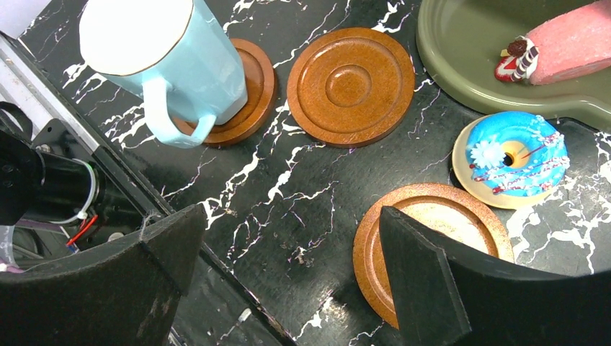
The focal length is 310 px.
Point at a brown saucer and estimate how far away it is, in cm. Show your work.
Location: (351, 77)
Edges: (323, 141), (378, 31)
Size in pixels = √((378 - 323)² + (141 - 31)²) = 123 px
Real size ≈ 10.8 cm
Depth = focal length · real size / size in pixels = 310 · 10.8 / 123 = 27.2 cm
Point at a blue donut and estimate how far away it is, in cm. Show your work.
Location: (514, 135)
Edges: (517, 112), (517, 196)
Size in pixels = 196 - 112 = 84 px
Real size ≈ 5.9 cm
Depth = focal length · real size / size in pixels = 310 · 5.9 / 84 = 21.8 cm
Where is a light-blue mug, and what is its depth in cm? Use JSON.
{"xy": [155, 43], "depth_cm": 18.5}
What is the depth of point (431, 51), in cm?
25.2
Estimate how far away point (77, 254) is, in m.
0.089
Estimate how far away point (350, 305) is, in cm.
23.8
